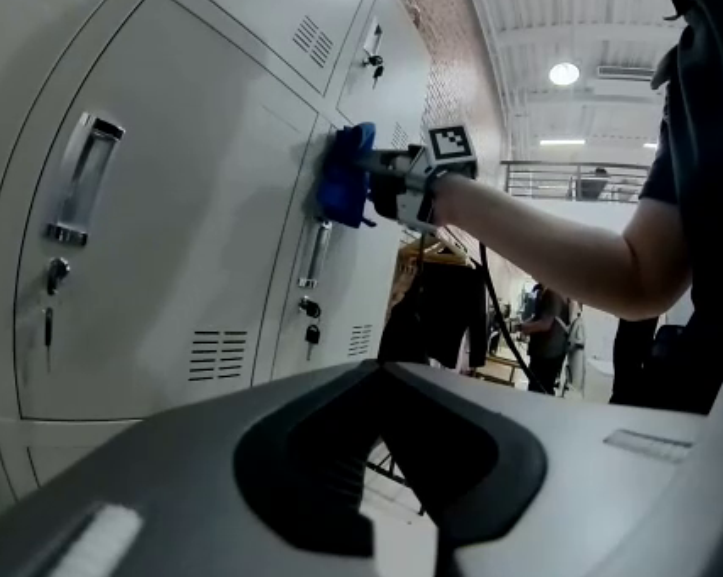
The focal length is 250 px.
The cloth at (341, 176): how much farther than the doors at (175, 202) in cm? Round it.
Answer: about 15 cm
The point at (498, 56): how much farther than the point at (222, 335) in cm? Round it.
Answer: about 263 cm
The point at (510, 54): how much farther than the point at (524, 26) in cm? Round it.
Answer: about 56 cm
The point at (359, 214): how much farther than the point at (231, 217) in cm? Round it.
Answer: about 13 cm
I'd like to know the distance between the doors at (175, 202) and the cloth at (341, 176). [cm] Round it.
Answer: about 23 cm
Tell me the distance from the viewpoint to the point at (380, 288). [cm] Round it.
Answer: about 55 cm
